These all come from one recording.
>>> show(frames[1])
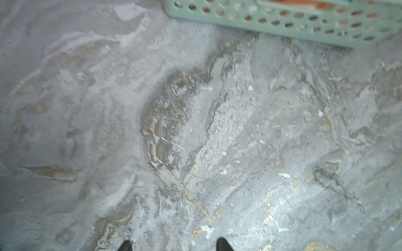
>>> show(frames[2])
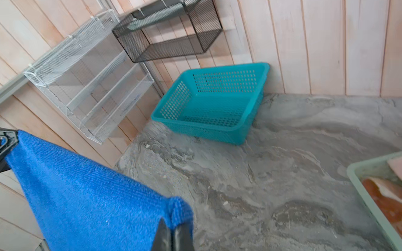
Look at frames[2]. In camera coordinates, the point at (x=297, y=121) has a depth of 596 millimetres.
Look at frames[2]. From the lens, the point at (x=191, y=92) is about 842 millimetres away.
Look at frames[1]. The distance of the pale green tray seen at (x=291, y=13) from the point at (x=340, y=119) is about 127 millimetres.
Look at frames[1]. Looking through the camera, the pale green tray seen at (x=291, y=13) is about 208 millimetres away.
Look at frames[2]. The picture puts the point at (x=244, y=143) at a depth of 616 millimetres.
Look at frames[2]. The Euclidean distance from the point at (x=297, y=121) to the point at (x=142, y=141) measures 545 millimetres.
